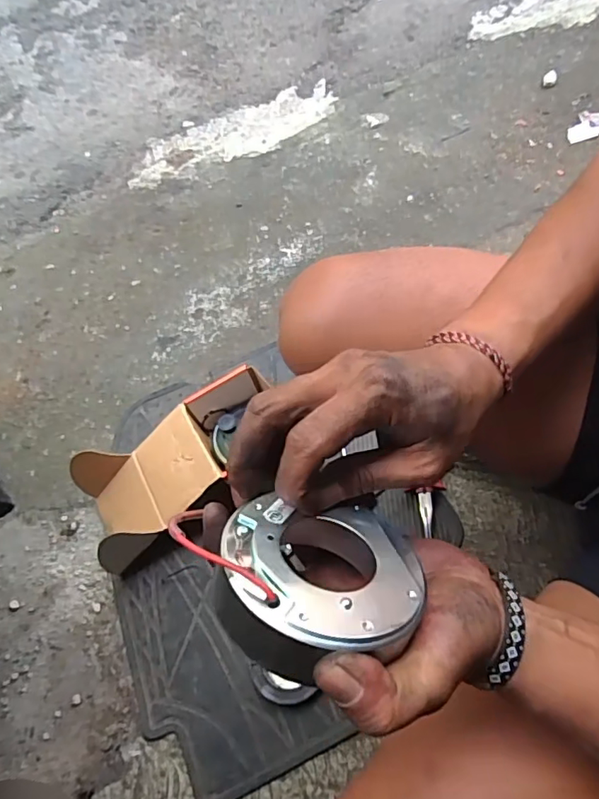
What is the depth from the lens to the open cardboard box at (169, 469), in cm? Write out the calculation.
Opposite edges: (101, 541), (269, 385)
Real size across the view: about 32.9 cm
Size in pixels = sqrt((269 - 101)^2 + (541 - 385)^2) = 229 px
Focal length: about 530 px
Depth = focal length * real size / size in pixels = 530 * 32.9 / 229 = 76.1 cm
